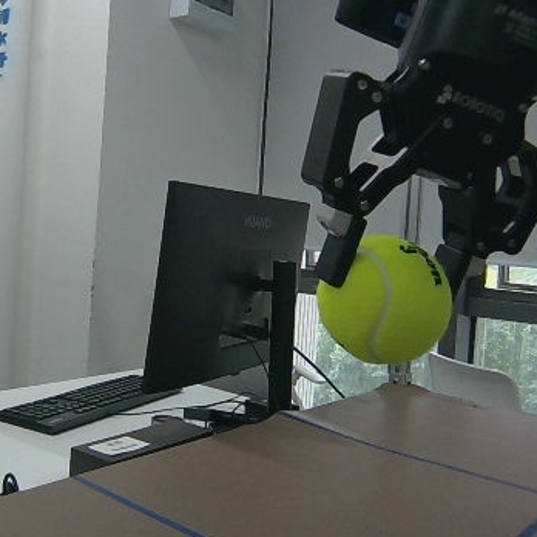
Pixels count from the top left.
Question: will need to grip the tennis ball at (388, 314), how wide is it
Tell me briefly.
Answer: It's about 65 millimeters across.

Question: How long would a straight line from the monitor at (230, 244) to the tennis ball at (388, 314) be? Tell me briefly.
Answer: About 836 millimeters apart.

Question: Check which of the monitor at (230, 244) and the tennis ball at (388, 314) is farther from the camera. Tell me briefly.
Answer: The monitor is deeper.

